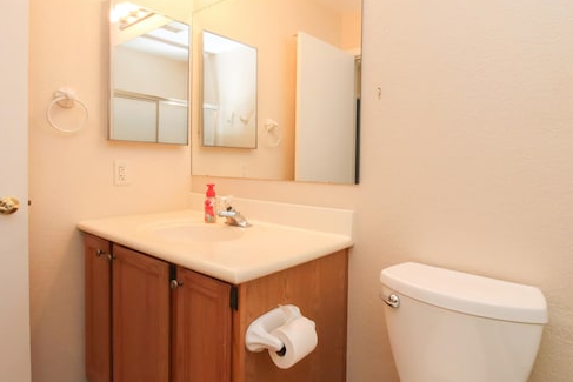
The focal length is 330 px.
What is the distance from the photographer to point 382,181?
1142mm

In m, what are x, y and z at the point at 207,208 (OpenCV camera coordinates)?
(-0.35, 0.08, 1.56)

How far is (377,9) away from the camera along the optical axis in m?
1.13

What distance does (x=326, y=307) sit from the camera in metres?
1.15

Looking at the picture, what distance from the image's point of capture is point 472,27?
0.92 metres

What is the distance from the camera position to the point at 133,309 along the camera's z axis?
4.11ft

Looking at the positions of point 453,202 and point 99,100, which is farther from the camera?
point 99,100

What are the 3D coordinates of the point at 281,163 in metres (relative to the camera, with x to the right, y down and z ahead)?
(-0.01, -0.12, 1.46)

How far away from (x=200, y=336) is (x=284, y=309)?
25 centimetres

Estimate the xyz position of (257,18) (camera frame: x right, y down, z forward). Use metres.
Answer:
(-0.13, -0.82, 1.54)

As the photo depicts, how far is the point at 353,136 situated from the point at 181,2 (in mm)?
1298

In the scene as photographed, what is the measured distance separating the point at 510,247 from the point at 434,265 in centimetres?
23

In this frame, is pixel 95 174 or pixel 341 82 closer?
pixel 341 82

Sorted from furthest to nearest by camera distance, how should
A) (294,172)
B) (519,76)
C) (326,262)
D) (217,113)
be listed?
(217,113) > (294,172) > (326,262) > (519,76)

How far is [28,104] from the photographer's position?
135 cm

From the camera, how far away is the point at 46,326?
1.51 metres

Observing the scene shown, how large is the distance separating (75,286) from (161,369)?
0.72 m

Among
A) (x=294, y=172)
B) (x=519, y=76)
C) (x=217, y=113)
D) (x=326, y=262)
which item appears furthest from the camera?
(x=217, y=113)

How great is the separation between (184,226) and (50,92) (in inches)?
30.2

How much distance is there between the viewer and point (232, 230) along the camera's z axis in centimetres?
147

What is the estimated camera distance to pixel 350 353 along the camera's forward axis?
1.25 m

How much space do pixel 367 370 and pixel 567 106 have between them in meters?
1.06

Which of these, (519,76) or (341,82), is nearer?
(519,76)
